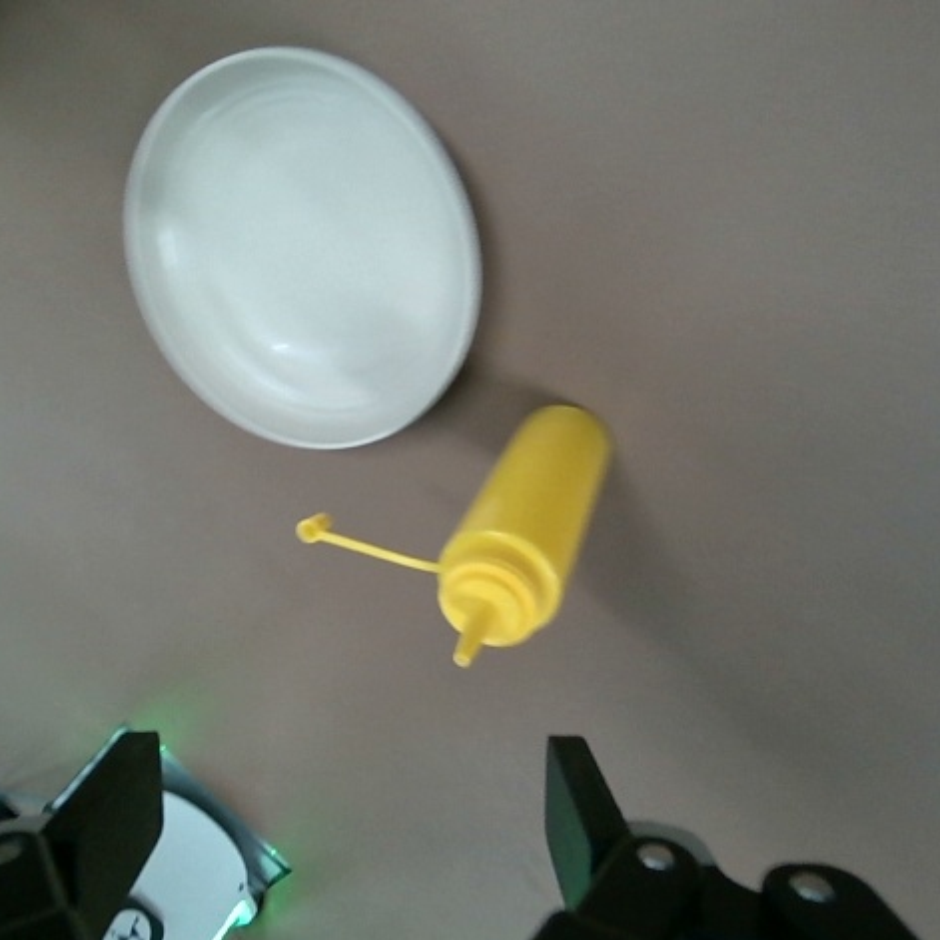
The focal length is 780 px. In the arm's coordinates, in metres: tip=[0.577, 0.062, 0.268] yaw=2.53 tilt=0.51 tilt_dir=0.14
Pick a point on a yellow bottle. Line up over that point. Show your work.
Yellow bottle: at (523, 531)
Spot straight below the gripper: (584, 379)
Gap right in the picture ≈ 0.001 m
Gap up in the picture ≈ -0.022 m
Picture right, in the arm's axes = (cos(yaw), sin(yaw)) = (cos(2.53), sin(2.53)) = (-0.819, 0.574)
Picture up, in the arm's axes = (-sin(yaw), cos(yaw)) = (-0.574, -0.819)
Move = gap right × picture right + gap up × picture up = 0.001 × (-0.819, 0.574) + (-0.022) × (-0.574, -0.819) = (0.012, 0.019) m
Target = tip + move = (0.577, 0.062) + (0.012, 0.019) = (0.589, 0.081) m
Distance to move = √(0.012² + 0.019²) = 0.022 m
Already lined up (within 0.02 m)? 0.022 ≥ 0.02, so no
